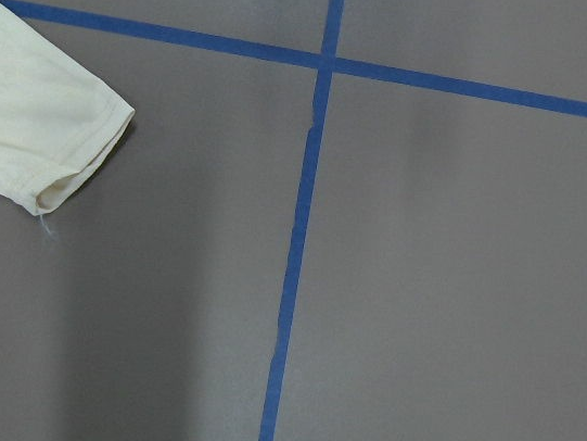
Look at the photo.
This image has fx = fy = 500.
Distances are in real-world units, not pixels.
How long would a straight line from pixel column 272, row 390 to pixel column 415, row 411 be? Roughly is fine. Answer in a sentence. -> The Euclidean distance from pixel column 272, row 390 to pixel column 415, row 411 measures 10 cm.
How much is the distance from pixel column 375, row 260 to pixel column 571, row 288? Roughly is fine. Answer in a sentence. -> Between pixel column 375, row 260 and pixel column 571, row 288, the distance is 14 cm.
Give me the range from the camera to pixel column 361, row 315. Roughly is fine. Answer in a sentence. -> Pixel column 361, row 315 appears at a camera distance of 35 cm.
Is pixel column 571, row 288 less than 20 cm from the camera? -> no
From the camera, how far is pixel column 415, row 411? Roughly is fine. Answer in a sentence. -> Pixel column 415, row 411 is at a depth of 35 cm.
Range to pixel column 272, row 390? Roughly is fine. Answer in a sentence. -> Pixel column 272, row 390 lies at roughly 35 cm from the camera.
